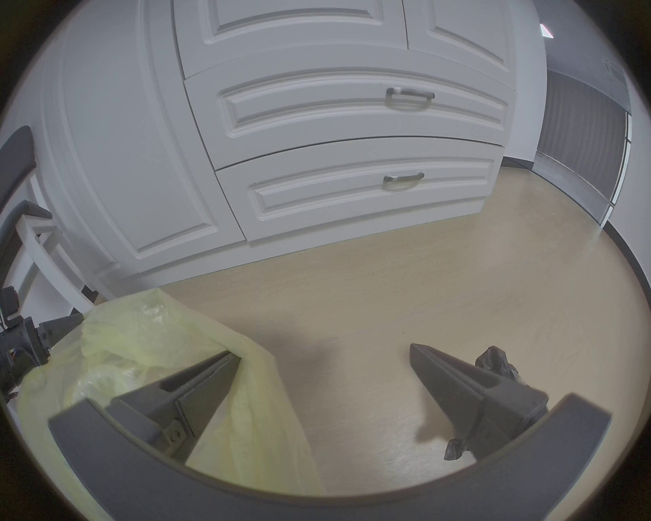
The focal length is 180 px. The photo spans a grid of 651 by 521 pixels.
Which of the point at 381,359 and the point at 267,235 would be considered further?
the point at 267,235

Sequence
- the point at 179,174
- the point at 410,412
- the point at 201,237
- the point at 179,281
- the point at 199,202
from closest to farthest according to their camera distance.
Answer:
1. the point at 410,412
2. the point at 179,174
3. the point at 199,202
4. the point at 201,237
5. the point at 179,281

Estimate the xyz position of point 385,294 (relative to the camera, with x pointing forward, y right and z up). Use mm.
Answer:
(359, 127, -71)

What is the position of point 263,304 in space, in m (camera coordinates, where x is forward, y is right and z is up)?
(0.377, -0.138, -0.098)

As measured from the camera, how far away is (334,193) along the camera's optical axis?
0.374m

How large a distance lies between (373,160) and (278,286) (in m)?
0.353

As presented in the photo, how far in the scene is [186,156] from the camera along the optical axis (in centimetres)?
24.5

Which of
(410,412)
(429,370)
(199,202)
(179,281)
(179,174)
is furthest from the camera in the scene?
(179,281)

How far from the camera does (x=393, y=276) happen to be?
1.274 ft

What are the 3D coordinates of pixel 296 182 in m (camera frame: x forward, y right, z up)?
(0.341, -0.058, 0.161)

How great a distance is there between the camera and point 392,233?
1.605 feet

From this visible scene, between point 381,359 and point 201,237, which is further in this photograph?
point 201,237

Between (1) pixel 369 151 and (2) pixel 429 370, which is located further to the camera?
(1) pixel 369 151

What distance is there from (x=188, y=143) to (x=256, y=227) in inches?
8.92

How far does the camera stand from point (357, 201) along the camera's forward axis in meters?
0.396

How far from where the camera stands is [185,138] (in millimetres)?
223

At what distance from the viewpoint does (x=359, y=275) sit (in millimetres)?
403

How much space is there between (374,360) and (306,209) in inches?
13.04

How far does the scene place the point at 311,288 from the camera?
0.395 meters

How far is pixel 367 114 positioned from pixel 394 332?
410 millimetres

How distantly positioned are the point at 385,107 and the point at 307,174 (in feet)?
0.671

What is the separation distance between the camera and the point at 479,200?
0.474 m

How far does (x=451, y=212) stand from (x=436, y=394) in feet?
1.979
